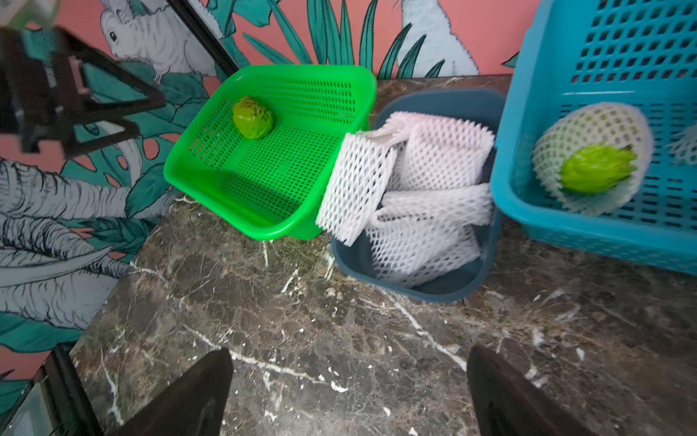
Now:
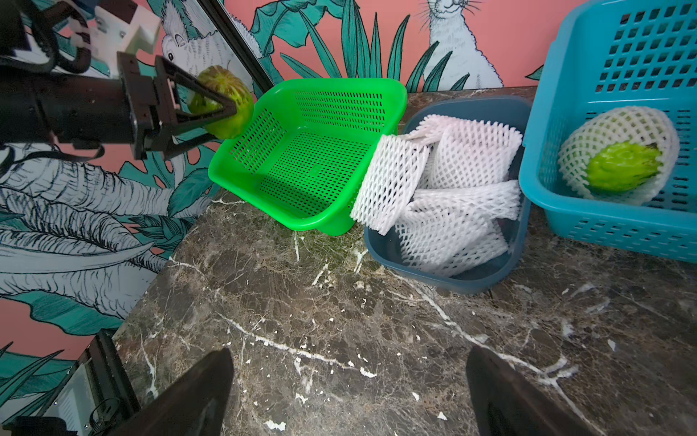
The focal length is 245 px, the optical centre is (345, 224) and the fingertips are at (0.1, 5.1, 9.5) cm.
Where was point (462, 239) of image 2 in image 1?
[432, 248]
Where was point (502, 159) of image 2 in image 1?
[473, 161]
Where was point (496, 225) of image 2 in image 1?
[468, 230]
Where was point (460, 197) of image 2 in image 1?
[431, 202]
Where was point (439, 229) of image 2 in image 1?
[409, 236]
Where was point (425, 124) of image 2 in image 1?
[392, 121]
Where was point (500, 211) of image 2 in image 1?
[472, 218]
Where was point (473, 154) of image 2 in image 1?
[443, 156]
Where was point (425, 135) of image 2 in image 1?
[392, 134]
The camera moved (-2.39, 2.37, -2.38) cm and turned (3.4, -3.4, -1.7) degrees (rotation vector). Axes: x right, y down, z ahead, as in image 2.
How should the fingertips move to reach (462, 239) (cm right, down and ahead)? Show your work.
Same point in image 1: (432, 248)
Lens distortion: small
Without the rotation = (432, 248) rotated by (-3.4, 3.4, 1.7) degrees = (449, 266)
Disparity in y = 266 - 239 = 27 px
Pixels from centre = 266 - 224 = 42 px
Depth = (focal length * move down - pixels from centre * move ahead) / disparity = (245 * 2.37 - 42 * (-2.38)) / 27 = (580.65 - (-99.96)) / 27 = 680.61 / 27 = 25.2 cm
Right of the camera: about 12.1 cm
Down from the camera: about 1.4 cm
From the fingertips = (right, down, depth) - fingertips = (12.1, 1.4, 25.2) - (0.1, 5.1, 9.5) = (12.0, -3.7, 15.7) cm
Between the fingers? no
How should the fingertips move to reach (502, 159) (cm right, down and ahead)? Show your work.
Same point in image 1: (473, 161)
Lens distortion: small
Without the rotation = (473, 161) rotated by (-3.4, 3.4, 1.7) degrees = (492, 179)
Disparity in y = 179 - 159 = 20 px
Pixels from centre = 179 - 224 = -45 px
Depth = (focal length * move down - pixels from centre * move ahead) / disparity = (245 * 2.37 - (-45) * (-2.38)) / 20 = (580.65 - 107.1) / 20 = 473.55 / 20 = 23.7 cm
Right of the camera: about 15.3 cm
Down from the camera: about -5.9 cm
From the fingertips = (right, down, depth) - fingertips = (15.3, -5.9, 23.7) - (0.1, 5.1, 9.5) = (15.2, -11.0, 14.2) cm
Between the fingers? no
